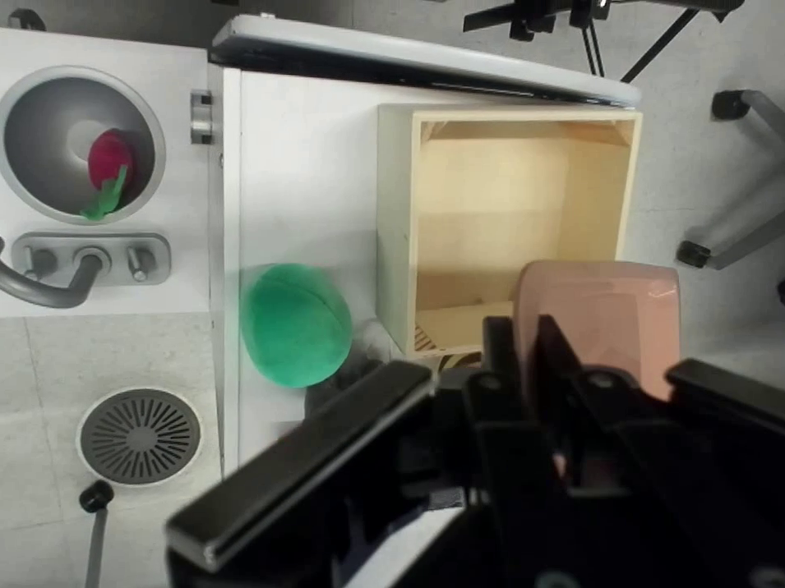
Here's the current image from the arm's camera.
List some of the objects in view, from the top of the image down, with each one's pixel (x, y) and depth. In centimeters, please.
red toy vegetable: [109, 152]; 65.9 cm
light wooden box: [468, 197]; 38.0 cm
green bowl: [297, 328]; 31.1 cm
round floor vent: [138, 436]; 124.2 cm

